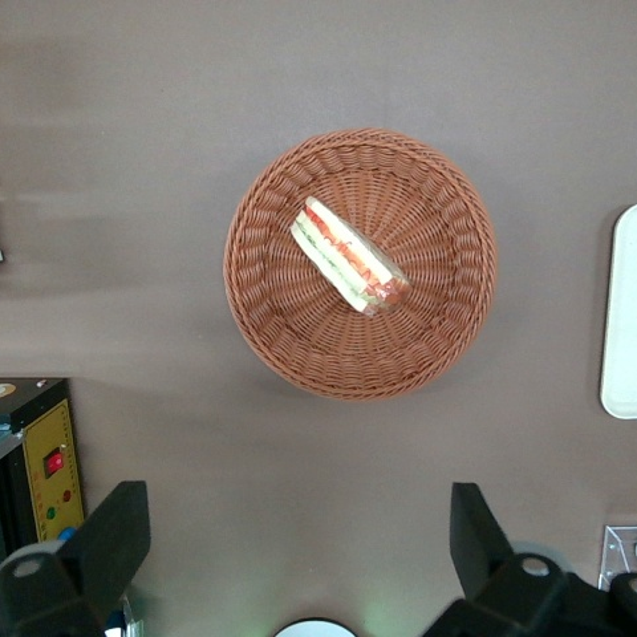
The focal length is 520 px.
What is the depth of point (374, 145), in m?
0.523
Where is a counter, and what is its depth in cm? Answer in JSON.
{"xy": [179, 134], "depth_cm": 57.4}
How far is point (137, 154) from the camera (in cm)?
57.9
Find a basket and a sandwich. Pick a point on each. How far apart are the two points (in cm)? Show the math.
Basket: pixel (445, 333), depth ≈ 59.0 cm
Sandwich: pixel (349, 255), depth ≈ 50.5 cm
Offset across the image ≈ 13.5 cm
Depth offset = 59.0 - 50.5 = 8.5 cm
Straight-line distance = √(offset across the image² + depth offset²) = √(13.5² + 8.5²) = 16.0 cm
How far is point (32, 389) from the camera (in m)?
0.594
